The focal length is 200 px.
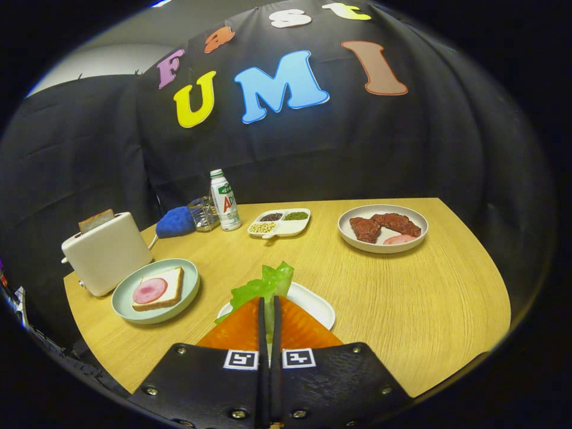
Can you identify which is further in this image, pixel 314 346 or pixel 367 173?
pixel 367 173

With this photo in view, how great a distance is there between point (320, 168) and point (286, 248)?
0.39 metres

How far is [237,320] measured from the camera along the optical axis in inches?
3.97

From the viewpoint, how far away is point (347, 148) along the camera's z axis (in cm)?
60.3

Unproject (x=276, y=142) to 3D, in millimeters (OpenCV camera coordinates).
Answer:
(-31, -315, 693)

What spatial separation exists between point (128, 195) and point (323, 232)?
1197mm

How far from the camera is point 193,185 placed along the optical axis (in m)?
0.93

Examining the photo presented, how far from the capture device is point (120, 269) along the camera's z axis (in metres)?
0.30

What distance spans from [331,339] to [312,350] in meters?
0.02

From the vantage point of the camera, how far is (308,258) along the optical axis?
1.183 feet

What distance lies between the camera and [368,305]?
0.710 ft

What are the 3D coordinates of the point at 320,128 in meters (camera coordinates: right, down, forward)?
(0.125, -0.342, 0.614)

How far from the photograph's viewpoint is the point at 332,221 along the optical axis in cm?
50.5

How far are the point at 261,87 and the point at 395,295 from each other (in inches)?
34.04

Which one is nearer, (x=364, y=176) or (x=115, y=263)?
(x=115, y=263)

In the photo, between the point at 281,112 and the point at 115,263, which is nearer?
the point at 115,263

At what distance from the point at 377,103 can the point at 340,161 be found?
0.28 meters

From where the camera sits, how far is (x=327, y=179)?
26.28 inches

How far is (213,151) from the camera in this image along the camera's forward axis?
814 millimetres

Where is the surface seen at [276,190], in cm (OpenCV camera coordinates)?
(-3.8, -10.6, 76.0)

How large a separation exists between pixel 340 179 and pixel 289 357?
2.141 feet

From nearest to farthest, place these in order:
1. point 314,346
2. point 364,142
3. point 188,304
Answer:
1. point 314,346
2. point 188,304
3. point 364,142

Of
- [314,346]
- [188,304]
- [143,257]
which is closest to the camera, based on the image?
[314,346]
